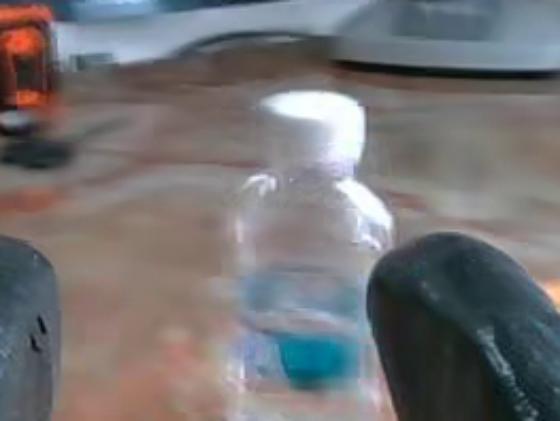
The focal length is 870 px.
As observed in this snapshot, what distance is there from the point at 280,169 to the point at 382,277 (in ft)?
0.614

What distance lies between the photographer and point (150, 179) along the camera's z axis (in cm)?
61.5

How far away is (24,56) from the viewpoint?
2.253 ft

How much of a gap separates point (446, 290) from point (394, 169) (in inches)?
20.31

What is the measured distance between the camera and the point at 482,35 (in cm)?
91.6

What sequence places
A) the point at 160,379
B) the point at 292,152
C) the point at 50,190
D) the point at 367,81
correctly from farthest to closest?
the point at 367,81 > the point at 50,190 > the point at 160,379 > the point at 292,152

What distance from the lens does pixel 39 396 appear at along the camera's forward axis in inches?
3.25

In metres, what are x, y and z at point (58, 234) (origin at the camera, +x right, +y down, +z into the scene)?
(-0.135, 0.015, 0.516)

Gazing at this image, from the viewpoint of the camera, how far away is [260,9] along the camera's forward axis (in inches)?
42.08

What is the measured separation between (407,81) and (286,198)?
60.2cm

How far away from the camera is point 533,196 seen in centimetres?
55.7

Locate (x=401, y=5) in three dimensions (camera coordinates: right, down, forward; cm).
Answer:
(13.1, -22.6, 99.4)

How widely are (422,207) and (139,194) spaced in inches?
7.40

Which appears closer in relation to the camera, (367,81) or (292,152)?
(292,152)

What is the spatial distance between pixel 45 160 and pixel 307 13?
1.824 feet

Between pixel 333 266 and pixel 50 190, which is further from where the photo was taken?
pixel 50 190

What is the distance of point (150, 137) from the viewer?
2.313 feet

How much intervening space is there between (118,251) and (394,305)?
0.417m

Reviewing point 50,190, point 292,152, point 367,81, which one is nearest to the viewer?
point 292,152

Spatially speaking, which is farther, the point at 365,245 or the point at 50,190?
the point at 50,190

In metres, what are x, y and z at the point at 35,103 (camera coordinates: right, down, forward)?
(-0.205, -0.090, 0.712)

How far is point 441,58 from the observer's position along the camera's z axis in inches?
35.39

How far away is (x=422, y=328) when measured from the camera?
9.2 centimetres
